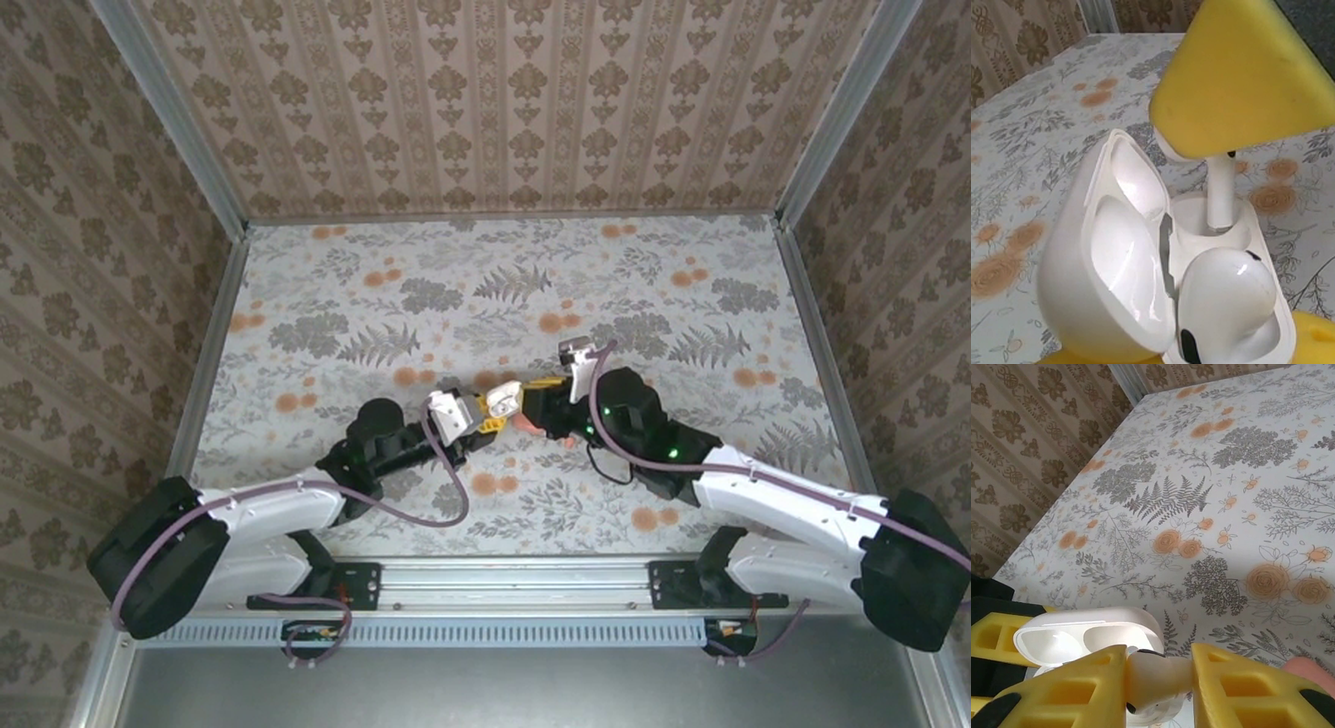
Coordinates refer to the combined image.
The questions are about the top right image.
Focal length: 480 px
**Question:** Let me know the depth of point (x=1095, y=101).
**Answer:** 59.8 cm.

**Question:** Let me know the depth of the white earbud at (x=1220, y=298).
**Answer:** 6.9 cm.

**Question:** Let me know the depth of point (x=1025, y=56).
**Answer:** 77.0 cm.

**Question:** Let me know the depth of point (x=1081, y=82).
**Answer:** 65.7 cm.

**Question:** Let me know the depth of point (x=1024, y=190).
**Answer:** 47.2 cm.

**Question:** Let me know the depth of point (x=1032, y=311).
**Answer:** 34.2 cm.

